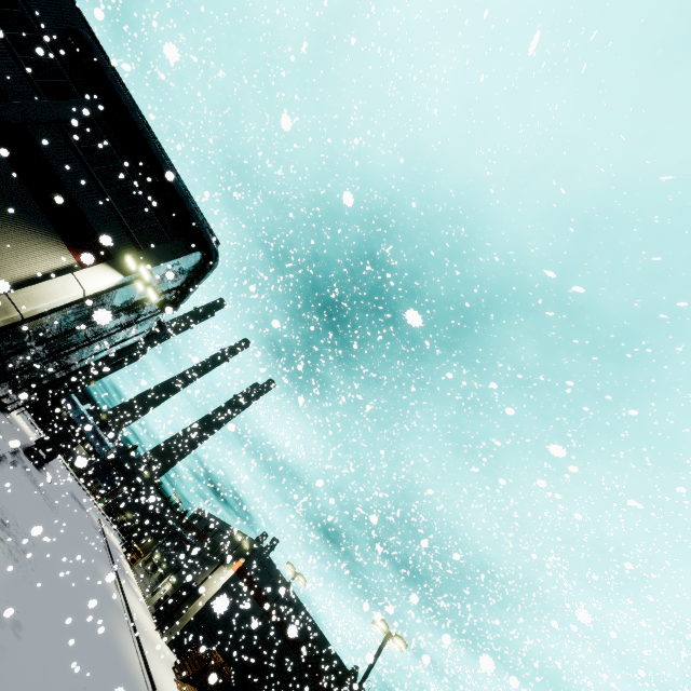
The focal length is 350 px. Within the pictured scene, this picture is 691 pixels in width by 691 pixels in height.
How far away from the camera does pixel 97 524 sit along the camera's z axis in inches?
1987

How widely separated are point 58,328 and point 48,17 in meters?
16.2

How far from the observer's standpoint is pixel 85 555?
2816 centimetres

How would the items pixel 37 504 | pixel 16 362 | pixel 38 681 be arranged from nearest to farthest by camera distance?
pixel 38 681 < pixel 16 362 < pixel 37 504

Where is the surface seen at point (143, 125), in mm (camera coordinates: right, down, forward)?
(-10730, -11646, 18312)

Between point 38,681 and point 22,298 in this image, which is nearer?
point 38,681

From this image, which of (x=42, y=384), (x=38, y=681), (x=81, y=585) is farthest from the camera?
(x=42, y=384)

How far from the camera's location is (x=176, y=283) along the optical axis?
25.7 m

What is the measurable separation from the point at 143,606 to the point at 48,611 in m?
26.2

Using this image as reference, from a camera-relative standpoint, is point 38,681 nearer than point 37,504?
Yes

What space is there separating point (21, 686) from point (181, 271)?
20.1m

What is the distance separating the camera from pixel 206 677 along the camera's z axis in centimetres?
2633

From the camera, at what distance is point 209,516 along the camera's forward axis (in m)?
50.1

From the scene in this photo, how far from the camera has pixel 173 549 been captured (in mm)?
47375

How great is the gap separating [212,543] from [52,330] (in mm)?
34794

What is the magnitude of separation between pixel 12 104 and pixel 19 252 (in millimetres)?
7090

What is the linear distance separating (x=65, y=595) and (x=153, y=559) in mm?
36662

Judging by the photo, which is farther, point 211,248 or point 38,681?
point 211,248

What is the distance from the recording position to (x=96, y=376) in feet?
145

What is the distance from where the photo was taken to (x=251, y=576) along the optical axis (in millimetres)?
36656

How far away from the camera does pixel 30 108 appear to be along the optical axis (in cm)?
1633

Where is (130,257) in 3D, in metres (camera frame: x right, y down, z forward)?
(-10.49, -4.29, 16.83)

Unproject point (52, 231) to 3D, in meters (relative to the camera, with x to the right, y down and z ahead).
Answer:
(-13.69, -5.32, 16.14)
